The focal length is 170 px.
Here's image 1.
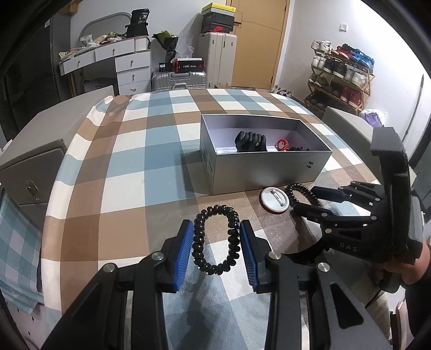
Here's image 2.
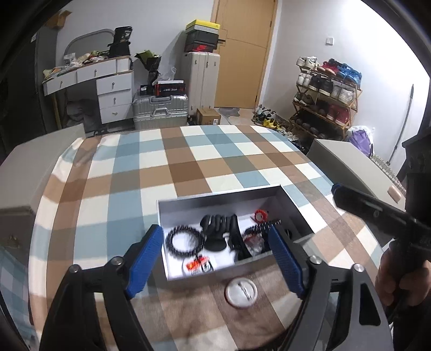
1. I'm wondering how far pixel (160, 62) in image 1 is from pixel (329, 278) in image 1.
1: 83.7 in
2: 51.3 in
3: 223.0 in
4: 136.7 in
1
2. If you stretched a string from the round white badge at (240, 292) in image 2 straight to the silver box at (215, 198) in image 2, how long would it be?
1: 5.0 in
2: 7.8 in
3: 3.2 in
1
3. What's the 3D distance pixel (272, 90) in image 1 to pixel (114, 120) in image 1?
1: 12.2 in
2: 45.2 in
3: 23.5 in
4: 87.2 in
4
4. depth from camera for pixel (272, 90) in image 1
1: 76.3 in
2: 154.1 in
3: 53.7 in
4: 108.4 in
1
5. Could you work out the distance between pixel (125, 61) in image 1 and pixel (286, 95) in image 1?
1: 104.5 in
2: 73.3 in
2
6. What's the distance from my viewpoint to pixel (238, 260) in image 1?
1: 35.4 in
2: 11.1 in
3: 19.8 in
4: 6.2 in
4
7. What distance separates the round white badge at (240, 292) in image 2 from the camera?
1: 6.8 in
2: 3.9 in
1
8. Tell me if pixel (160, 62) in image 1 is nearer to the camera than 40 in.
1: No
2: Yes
1
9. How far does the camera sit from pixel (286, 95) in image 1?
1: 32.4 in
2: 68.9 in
2
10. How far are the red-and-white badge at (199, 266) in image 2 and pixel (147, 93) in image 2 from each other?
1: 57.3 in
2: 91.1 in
1
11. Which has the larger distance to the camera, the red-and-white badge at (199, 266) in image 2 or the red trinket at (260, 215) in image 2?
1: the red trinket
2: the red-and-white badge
1
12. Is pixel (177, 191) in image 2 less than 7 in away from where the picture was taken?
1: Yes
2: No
2
